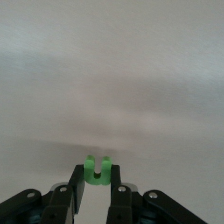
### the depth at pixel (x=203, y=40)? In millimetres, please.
158

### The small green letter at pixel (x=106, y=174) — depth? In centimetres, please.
14.9

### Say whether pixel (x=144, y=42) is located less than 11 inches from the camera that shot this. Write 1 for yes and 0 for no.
1

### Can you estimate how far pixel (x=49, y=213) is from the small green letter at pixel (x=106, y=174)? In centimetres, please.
6.8

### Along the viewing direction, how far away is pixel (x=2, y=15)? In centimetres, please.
15.4

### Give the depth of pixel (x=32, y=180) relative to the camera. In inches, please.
7.4

